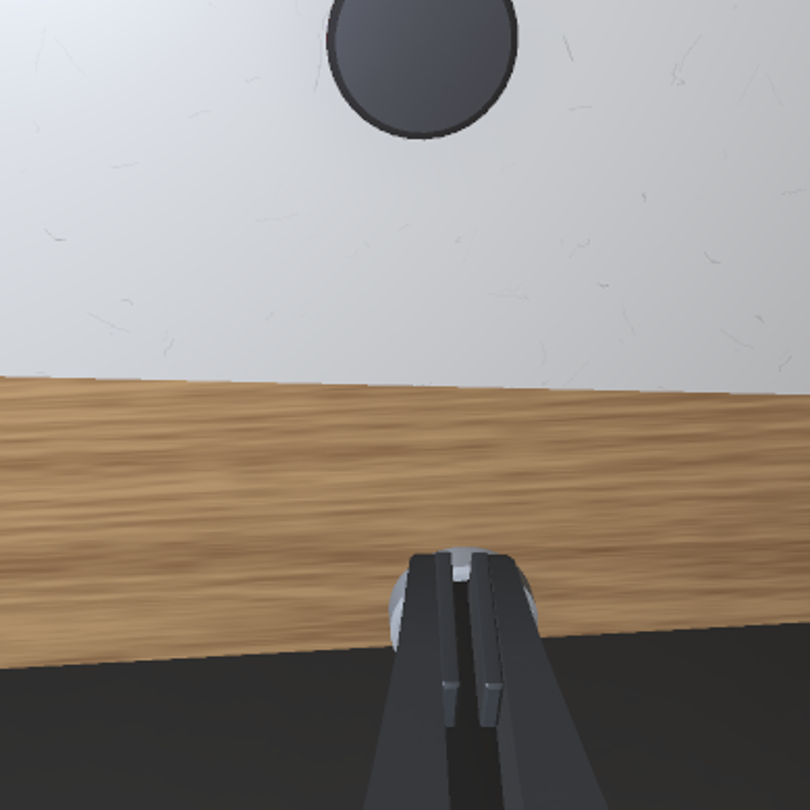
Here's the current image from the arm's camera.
Projected onto the approach axis, the distance from the fingertips to the can comes to 29 centimetres.
From the end effector fingertips to point x=192, y=291 it is 35 centimetres.
Of point x=692, y=520 and point x=497, y=202, the one with less distance to the fingertips is point x=497, y=202.
